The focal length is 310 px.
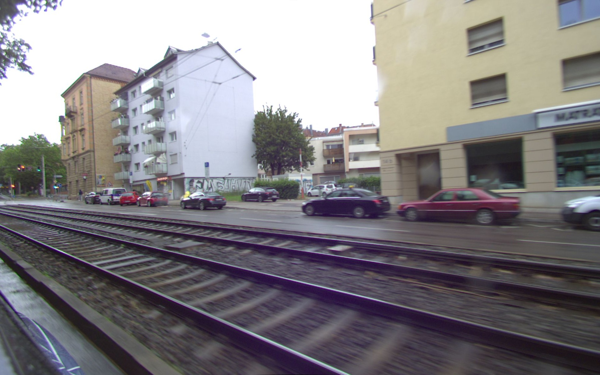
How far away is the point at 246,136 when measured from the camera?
45.6 metres

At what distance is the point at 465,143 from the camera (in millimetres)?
16919

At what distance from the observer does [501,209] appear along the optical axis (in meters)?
11.5

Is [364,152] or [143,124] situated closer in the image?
[143,124]

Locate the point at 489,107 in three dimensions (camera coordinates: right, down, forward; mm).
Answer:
(9924, -3913, 15906)

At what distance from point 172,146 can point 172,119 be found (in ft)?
10.9

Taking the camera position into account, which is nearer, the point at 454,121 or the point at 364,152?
the point at 454,121

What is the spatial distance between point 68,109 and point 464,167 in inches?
2686

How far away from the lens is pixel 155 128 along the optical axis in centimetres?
3978

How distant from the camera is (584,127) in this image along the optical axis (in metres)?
13.8

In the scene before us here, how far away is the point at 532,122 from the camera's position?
14.7 m

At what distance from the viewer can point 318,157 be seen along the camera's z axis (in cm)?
5783

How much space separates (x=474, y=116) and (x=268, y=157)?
106ft

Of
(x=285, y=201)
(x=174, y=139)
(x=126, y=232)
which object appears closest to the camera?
(x=126, y=232)

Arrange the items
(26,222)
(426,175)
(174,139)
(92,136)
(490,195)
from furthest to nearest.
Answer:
(92,136) → (174,139) → (426,175) → (26,222) → (490,195)

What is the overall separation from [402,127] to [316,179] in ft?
129

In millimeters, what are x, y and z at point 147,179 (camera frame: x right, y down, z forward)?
(-21121, -998, 44674)

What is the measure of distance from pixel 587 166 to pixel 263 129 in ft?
127

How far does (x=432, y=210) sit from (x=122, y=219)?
14.3 m

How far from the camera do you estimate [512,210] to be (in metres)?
11.4

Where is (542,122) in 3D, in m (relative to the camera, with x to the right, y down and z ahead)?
(11.47, -2.87, 14.47)

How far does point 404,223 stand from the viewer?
11892 millimetres

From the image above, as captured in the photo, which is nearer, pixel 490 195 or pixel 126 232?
pixel 126 232
